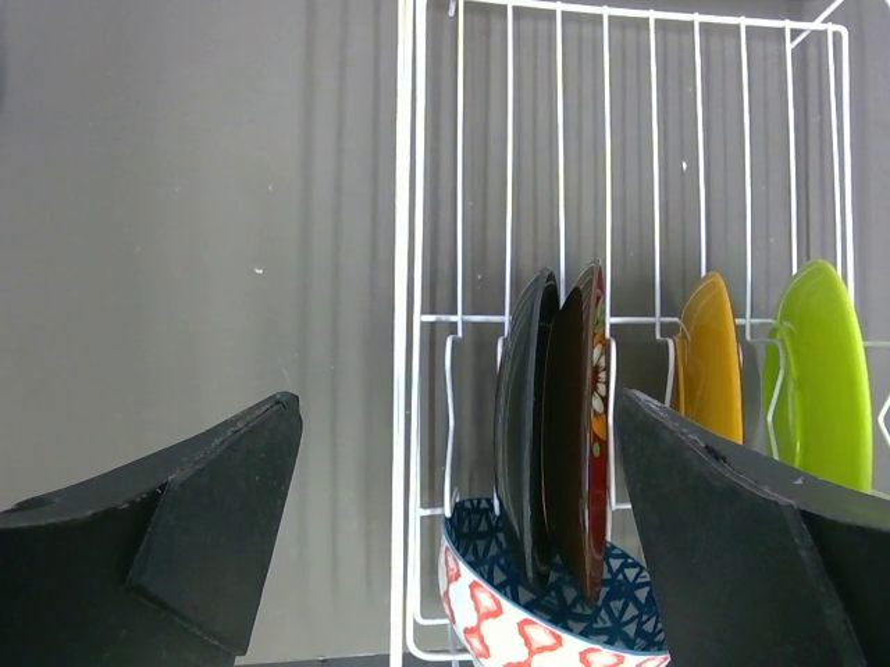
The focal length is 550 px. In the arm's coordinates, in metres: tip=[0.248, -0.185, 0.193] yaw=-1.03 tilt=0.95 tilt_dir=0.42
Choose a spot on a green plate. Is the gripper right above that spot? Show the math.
Green plate: at (823, 409)
Spot straight below the gripper: (408, 388)
Gap right in the image ≈ 0.177 m
Gap up in the image ≈ -0.007 m
Image right, in the arm's axes = (cos(yaw), sin(yaw)) = (cos(-1.03), sin(-1.03)) = (0.515, -0.857)
Image up, in the arm's axes = (-sin(yaw), cos(yaw)) = (0.857, 0.515)
Move = gap right × image right + gap up × image up = 0.177 × (0.515, -0.857) + (-0.007) × (0.857, 0.515) = (0.085, -0.155) m
Target = tip + move = (0.248, -0.185) + (0.085, -0.155) = (0.333, -0.340) m
Length of the move = √(0.085² + (-0.155)²) = 0.177 m
Lined up (within 0.02 m)? 0.177 ≥ 0.02, so no
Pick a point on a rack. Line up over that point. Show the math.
Rack: at (808, 181)
Spot straight below the gripper: (408, 388)
Gap right in the image ≈ 0.266 m
Gap up in the image ≈ 0.138 m
Image right, in the arm's axes = (cos(yaw), sin(yaw)) = (cos(-1.03), sin(-1.03)) = (0.515, -0.857)
Image up, in the arm's axes = (-sin(yaw), cos(yaw)) = (0.857, 0.515)
Move = gap right × image right + gap up × image up = 0.266 × (0.515, -0.857) + 0.138 × (0.857, 0.515) = (0.255, -0.157) m
Target = tip + move = (0.248, -0.185) + (0.255, -0.157) = (0.503, -0.342) m
Length of the move = √(0.255² + (-0.157)²) = 0.299 m
Lined up before the move (within 0.02 m)? 0.299 ≥ 0.02, so no
